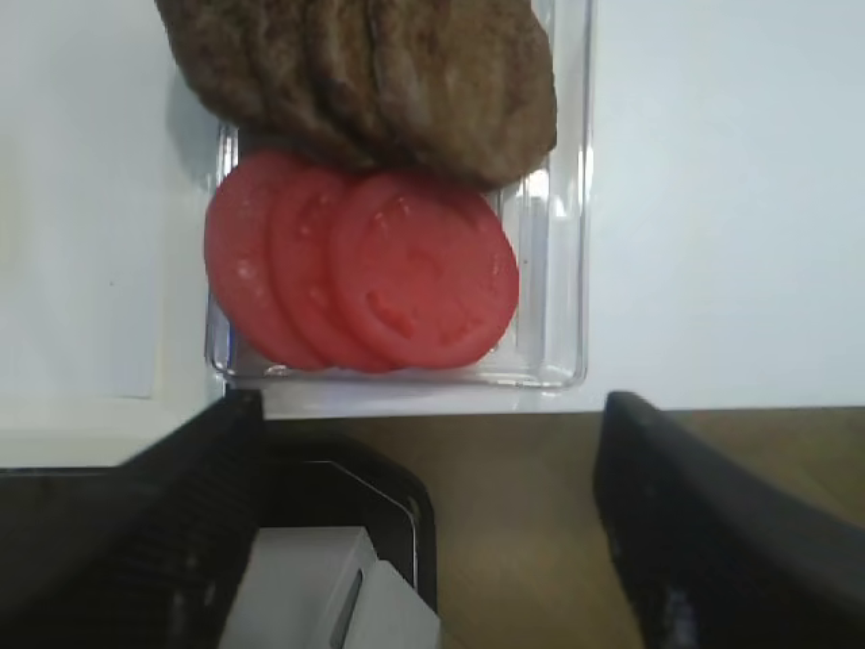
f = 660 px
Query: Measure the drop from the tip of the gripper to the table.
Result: 6.1 in.
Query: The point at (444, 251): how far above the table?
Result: 0.9 in.
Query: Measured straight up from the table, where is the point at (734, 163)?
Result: 0.0 in.
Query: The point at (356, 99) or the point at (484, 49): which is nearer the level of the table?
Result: The point at (484, 49).
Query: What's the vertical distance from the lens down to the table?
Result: 11.0 in.
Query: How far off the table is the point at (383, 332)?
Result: 1.8 in.
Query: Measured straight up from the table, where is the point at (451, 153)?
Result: 2.1 in.
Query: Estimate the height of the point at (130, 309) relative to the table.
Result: 0.0 in.
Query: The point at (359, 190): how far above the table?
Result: 1.6 in.
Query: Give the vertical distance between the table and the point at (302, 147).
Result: 1.7 in.
